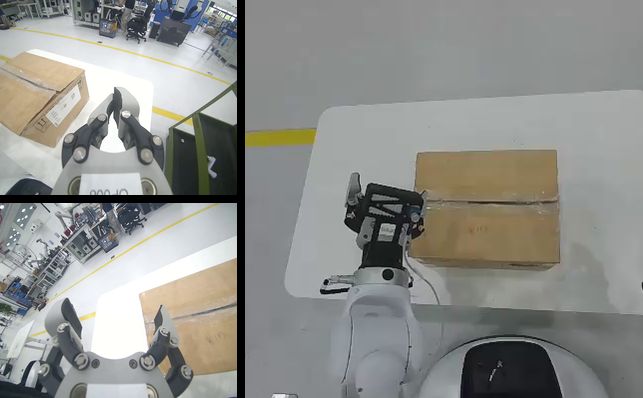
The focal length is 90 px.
The estimated depth of the green-framed bin seen at (196, 133) from the camera is 0.561 metres.
The scene depth at the spot at pixel (40, 92) is 0.234 metres.
Straight-line distance, the green-framed bin seen at (196, 133) to the box seen at (33, 86): 0.893 metres.
In terms of distance to the camera, between the spot at pixel (170, 54) and the box seen at (33, 86) the larger belongs to the spot at pixel (170, 54).
In this image, the depth of the spot at pixel (86, 104) is roughly 0.415 metres.
